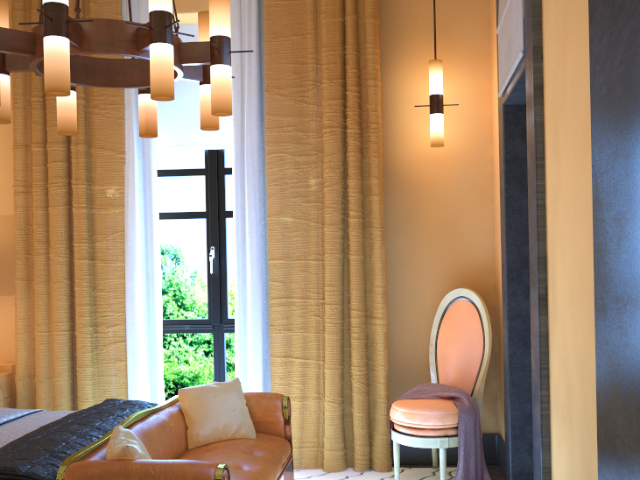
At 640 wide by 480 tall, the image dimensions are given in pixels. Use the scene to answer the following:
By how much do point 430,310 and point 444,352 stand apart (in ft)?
1.09

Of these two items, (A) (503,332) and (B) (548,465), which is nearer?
(B) (548,465)

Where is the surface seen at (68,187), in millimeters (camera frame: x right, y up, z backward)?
(-1631, 337, -5143)

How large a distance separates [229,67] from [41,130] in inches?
93.2

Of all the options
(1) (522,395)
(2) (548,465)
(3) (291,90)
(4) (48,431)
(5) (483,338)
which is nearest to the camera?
(2) (548,465)

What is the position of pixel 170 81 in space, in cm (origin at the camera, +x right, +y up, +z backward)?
(-55, 58, -292)

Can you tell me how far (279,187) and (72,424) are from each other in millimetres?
2042

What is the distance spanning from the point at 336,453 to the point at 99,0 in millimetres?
3289

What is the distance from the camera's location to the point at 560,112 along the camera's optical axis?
2771mm

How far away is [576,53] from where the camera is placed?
8.18 feet

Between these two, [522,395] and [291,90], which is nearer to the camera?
[522,395]

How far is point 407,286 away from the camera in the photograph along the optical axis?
5.03 metres

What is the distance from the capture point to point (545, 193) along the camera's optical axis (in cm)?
311

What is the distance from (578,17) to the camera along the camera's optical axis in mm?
2459

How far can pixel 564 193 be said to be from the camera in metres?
2.73

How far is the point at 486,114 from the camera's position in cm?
500

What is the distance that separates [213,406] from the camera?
13.3ft

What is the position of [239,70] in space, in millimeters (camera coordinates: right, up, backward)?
(-519, 1096, -5096)

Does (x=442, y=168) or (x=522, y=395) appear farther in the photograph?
(x=442, y=168)

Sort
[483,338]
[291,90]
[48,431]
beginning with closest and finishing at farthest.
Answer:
[48,431]
[483,338]
[291,90]

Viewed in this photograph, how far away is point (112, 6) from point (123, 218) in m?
1.38

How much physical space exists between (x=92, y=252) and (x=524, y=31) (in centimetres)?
313

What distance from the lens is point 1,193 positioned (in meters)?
5.38
